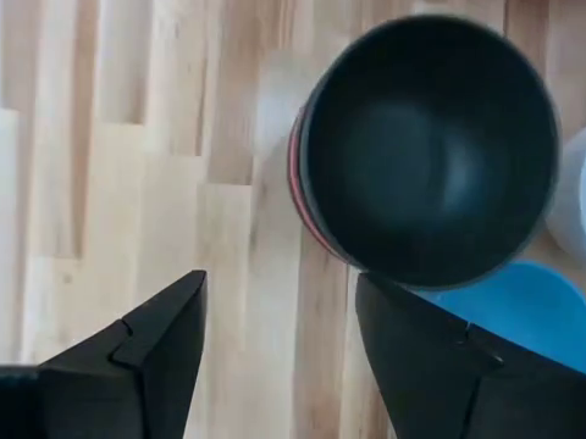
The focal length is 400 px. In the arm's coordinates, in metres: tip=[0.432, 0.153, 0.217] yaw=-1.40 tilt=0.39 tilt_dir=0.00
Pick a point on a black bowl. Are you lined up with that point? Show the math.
Black bowl: pixel (427, 134)
Going straight down, the gripper lands at: (246, 256)
Gap right in the picture ≈ 0.125 m
Gap up in the picture ≈ 0.088 m
Picture right, in the arm's axes = (cos(yaw), sin(yaw)) = (cos(-1.40), sin(-1.40)) = (0.170, -0.985)
Picture up, in the arm's axes = (-sin(yaw), cos(yaw)) = (0.985, 0.170)
Move = gap right × picture right + gap up × picture up = 0.125 × (0.170, -0.985) + 0.088 × (0.985, 0.170) = (0.108, -0.108) m
Goal = tip + move = (0.432, 0.153) + (0.108, -0.108) = (0.540, 0.045) m
Length of the move = √(0.108² + (-0.108)²) = 0.153 m
Lined up (within 0.02 m)? 0.153 ≥ 0.02, so no
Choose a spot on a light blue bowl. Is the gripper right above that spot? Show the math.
Light blue bowl: pixel (520, 318)
Going straight down, the gripper lands at: (246, 256)
Gap right in the picture ≈ 0.236 m
Gap up in the picture ≈ -0.055 m
Picture right, in the arm's axes = (cos(yaw), sin(yaw)) = (cos(-1.40), sin(-1.40)) = (0.170, -0.985)
Picture up, in the arm's axes = (-sin(yaw), cos(yaw)) = (0.985, 0.170)
Move = gap right × picture right + gap up × picture up = 0.236 × (0.170, -0.985) + (-0.055) × (0.985, 0.170) = (-0.014, -0.242) m
Goal = tip + move = (0.432, 0.153) + (-0.014, -0.242) = (0.418, -0.089) m
Length of the move = √((-0.014)² + (-0.242)²) = 0.242 m
Lined up (within 0.02 m)? 0.242 ≥ 0.02, so no
